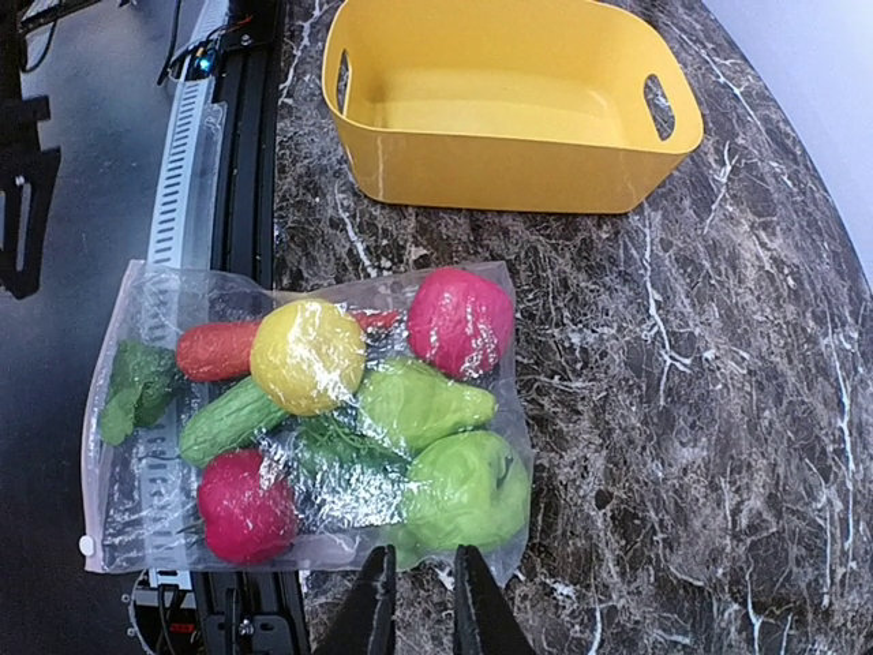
- Would packing the red fruit located at [243, 501] away shrink the tally of items right of the gripper in the camera's view?
- no
- If the gripper sweeps from the far right of the camera view to the far left, does it pass the yellow lemon located at [310, 348] before or after passing its current position?
- after
- Would you be wrong to say the red fruit located at [243, 501] is in neither the centre nor the right of the picture?
- no
- Suppose the picture is rotated 180 degrees. Which side of the gripper would the yellow lemon located at [310, 348] then be on, left or right?
- right
